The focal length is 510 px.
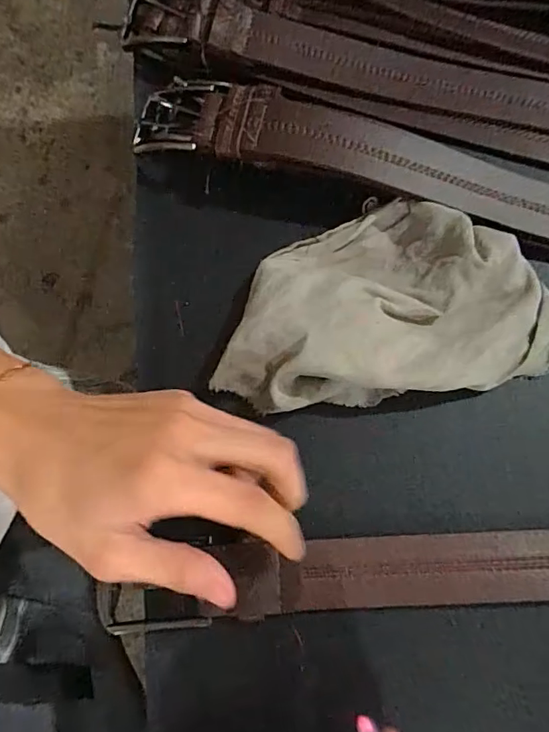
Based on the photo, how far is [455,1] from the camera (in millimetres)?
321

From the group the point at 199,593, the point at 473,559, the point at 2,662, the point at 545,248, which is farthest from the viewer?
the point at 2,662

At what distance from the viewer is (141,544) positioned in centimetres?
21.7

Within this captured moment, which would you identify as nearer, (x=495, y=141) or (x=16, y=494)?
(x=16, y=494)

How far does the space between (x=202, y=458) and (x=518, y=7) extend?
344 millimetres

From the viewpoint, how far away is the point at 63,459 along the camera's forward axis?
8.36 inches

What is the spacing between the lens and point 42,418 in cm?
22.6

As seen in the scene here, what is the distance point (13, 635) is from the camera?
14.46 inches

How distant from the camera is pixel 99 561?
0.216 meters

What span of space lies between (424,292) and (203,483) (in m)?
0.156

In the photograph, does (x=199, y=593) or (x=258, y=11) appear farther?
(x=258, y=11)

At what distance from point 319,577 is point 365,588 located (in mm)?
24

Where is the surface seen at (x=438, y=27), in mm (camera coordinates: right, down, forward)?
(108, -223, 328)

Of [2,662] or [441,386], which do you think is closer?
[441,386]

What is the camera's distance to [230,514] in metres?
0.208

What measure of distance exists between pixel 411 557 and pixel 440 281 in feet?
0.474

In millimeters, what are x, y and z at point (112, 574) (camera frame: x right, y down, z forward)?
(-69, 89, 217)

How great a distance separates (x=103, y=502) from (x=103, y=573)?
1.44 inches

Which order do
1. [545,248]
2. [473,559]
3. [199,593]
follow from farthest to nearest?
[545,248], [473,559], [199,593]

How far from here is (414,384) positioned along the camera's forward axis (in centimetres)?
25.8

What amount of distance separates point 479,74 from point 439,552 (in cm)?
29.4

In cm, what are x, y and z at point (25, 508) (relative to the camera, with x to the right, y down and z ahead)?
(-10.7, 6.1, 22.1)

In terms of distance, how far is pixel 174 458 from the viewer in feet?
0.670
